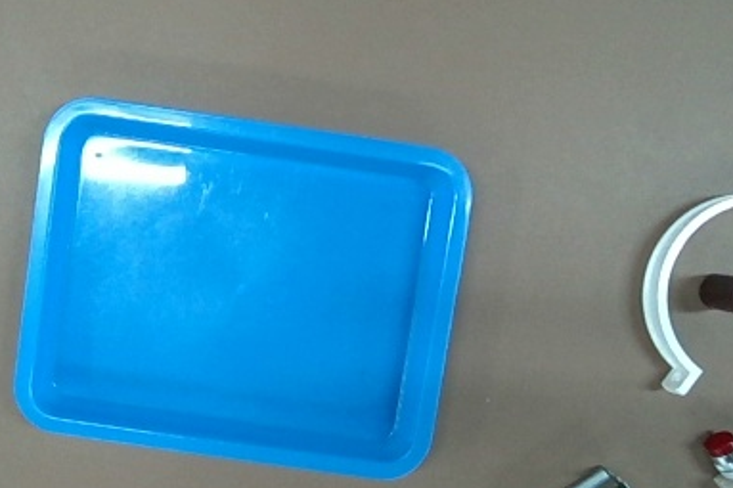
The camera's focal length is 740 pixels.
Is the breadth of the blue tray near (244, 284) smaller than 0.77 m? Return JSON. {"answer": true}
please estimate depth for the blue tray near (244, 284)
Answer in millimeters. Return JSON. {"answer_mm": 607}
